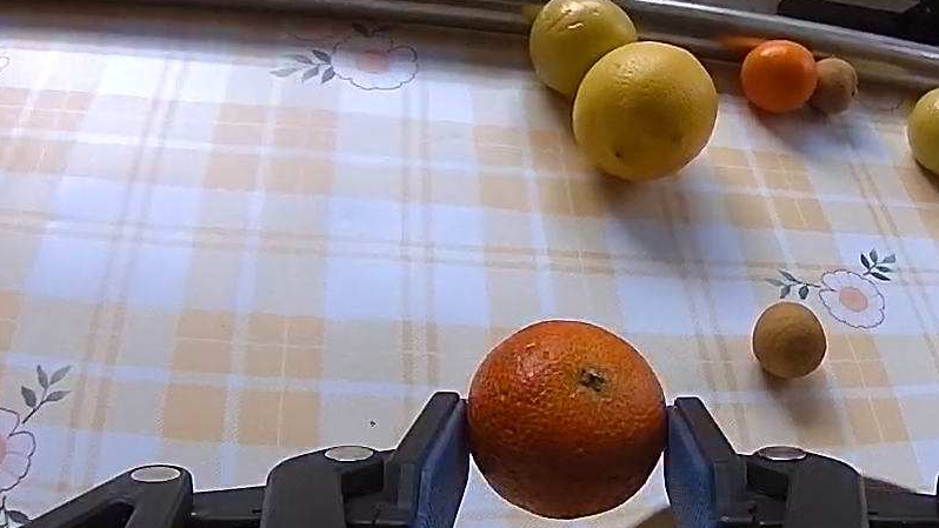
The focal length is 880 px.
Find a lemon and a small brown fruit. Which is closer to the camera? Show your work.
Lemon: pixel (646, 99), depth ≈ 33.1 cm
Small brown fruit: pixel (836, 88), depth ≈ 42.4 cm
Compare the depths: 33.1 < 42.4
Closer: lemon
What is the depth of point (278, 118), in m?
0.344
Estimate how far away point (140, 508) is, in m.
0.086
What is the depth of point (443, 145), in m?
0.356
